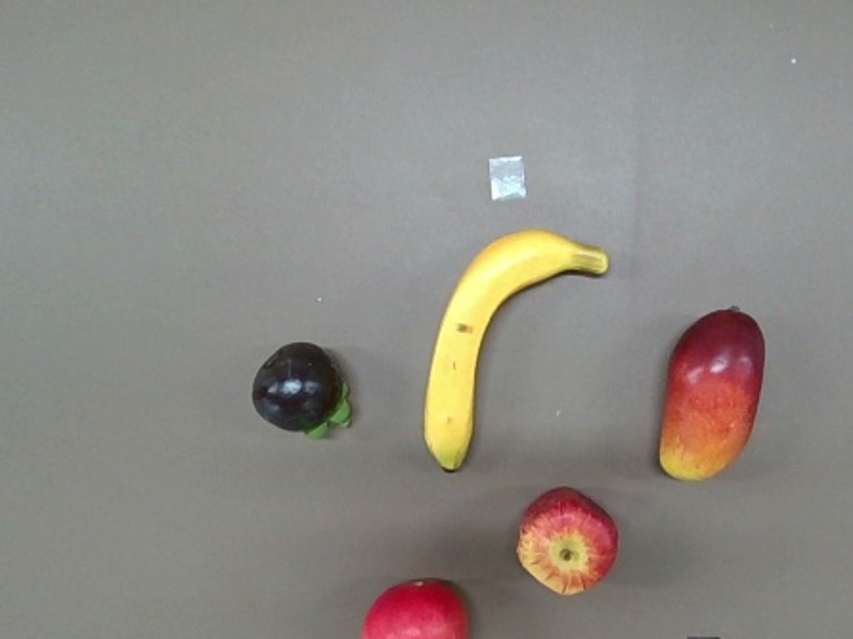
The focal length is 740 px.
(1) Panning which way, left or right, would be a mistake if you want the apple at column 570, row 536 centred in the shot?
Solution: Left
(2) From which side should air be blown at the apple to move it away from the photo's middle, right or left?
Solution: Left
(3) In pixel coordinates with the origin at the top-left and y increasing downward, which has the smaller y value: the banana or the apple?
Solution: The banana
